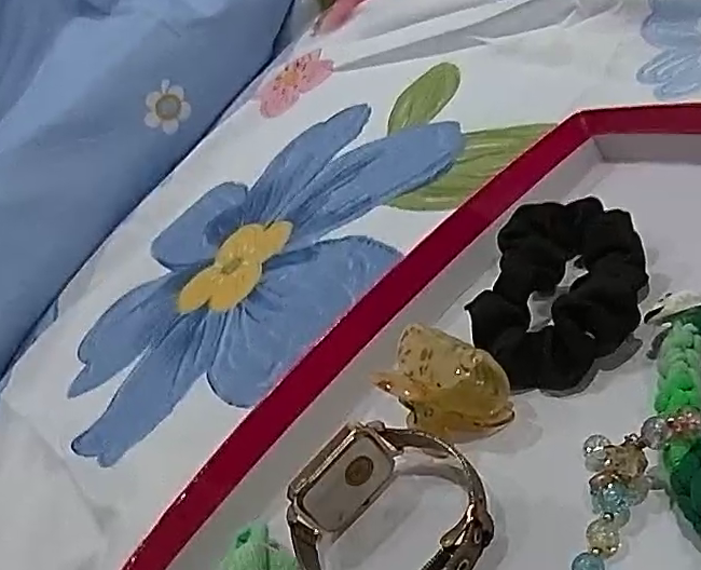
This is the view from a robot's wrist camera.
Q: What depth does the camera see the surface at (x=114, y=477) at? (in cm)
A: about 30.0 cm
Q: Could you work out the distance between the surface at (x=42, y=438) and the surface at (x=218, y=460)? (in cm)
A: about 21.8 cm
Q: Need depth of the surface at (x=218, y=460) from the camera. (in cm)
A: about 23.4 cm
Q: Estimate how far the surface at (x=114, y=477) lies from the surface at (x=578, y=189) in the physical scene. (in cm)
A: about 25.1 cm
